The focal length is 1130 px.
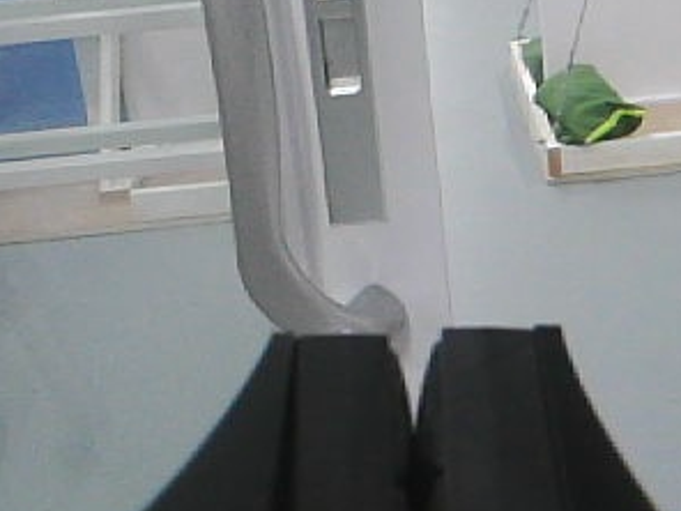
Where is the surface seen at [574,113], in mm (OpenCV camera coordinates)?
(595, -357, 2851)

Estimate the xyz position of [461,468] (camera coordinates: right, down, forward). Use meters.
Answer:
(0.010, 0.017, 0.093)

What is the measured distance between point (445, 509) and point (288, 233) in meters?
0.383

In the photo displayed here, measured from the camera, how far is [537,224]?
2629 mm

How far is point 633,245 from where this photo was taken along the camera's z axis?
2.445m

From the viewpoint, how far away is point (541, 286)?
232.2cm

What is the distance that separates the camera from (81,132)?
1.924 ft

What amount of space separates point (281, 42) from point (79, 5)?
14.3 cm

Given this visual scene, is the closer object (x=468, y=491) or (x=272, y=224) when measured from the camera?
(x=468, y=491)

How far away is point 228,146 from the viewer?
1.531 ft

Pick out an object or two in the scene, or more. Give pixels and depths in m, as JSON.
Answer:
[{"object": "handle", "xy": [242, 10], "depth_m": 0.463}]

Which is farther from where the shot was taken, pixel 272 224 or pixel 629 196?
pixel 629 196

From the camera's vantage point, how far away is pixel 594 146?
283.7cm

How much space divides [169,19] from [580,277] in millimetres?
1910

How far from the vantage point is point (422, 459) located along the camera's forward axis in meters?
0.096

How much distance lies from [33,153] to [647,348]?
159.3 cm

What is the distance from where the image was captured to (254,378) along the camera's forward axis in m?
0.108
